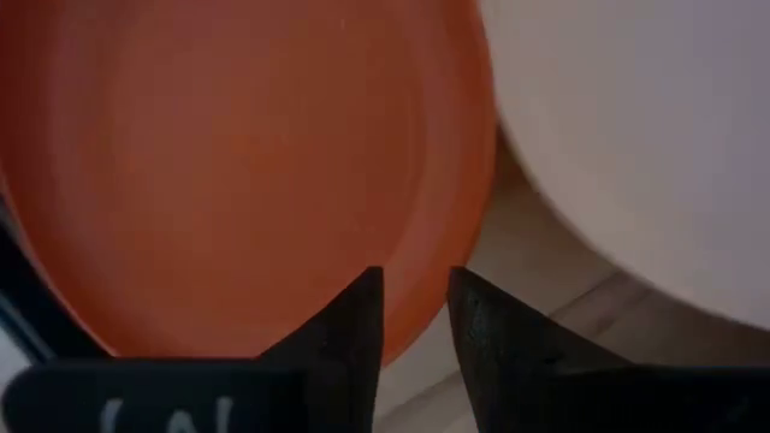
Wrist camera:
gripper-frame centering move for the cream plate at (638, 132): right: 2.3 in, up: 1.6 in
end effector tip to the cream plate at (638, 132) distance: 2.9 in
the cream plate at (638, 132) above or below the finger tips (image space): above
